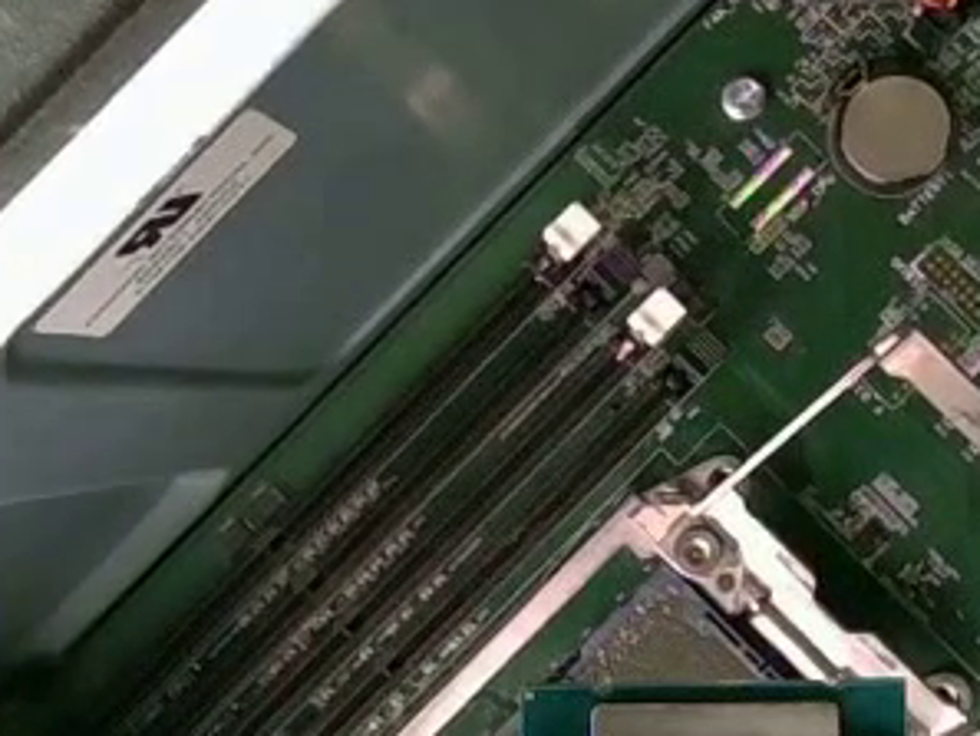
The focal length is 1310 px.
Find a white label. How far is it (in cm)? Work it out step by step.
Pixel: (255, 143)
Endpoints: (65, 335), (272, 122)
Size in pixels = √((272 − 65)² + (335 − 122)²) = 297 px
True size ≈ 3.0 cm
Distance from the camera = focal length × true size ÷ size in pixels = 1310 × 3.0 ÷ 297 = 13.2 cm
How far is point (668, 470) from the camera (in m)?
0.238
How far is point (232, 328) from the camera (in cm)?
17.5
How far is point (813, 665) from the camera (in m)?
0.229
